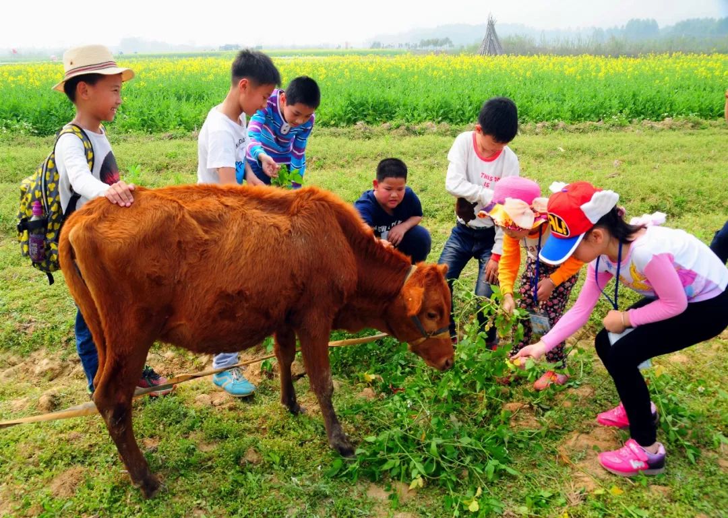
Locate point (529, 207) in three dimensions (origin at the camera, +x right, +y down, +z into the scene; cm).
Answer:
(119, -37, 378)

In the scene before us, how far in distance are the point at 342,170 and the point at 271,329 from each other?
23.4 feet

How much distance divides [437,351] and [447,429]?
1.92ft

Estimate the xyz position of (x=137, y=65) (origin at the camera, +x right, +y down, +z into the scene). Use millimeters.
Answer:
(-11870, -10189, 27609)

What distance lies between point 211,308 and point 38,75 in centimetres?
2393

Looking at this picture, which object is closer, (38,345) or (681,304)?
(681,304)

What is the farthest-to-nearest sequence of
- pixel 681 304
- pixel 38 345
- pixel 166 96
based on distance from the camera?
1. pixel 166 96
2. pixel 38 345
3. pixel 681 304

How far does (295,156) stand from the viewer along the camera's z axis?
575 centimetres

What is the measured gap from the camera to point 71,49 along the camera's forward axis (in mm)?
3480

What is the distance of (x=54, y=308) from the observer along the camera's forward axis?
5668 mm

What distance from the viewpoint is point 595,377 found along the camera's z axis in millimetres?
4555

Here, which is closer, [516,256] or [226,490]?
[226,490]

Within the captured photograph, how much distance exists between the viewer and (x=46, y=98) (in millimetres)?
15227

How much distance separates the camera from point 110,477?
3.60 meters

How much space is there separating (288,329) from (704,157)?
430 inches

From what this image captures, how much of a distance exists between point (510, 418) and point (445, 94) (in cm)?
1328

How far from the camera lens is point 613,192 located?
2.98 metres

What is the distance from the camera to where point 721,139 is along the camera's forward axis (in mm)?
12617

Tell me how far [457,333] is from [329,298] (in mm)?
1266

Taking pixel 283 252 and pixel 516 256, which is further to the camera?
pixel 516 256

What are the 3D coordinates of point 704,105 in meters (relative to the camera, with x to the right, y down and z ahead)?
(10.12, -4.56, 15.62)

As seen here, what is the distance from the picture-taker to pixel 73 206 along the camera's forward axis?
3570 mm

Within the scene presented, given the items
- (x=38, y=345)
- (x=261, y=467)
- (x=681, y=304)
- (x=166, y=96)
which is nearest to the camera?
(x=681, y=304)
